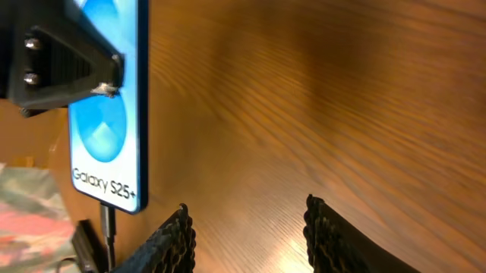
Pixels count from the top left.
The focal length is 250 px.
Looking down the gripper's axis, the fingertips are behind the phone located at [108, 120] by 6.4 cm.
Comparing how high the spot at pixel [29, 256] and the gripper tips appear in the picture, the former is lower.
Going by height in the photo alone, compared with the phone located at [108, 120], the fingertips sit lower.
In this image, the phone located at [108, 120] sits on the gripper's left.
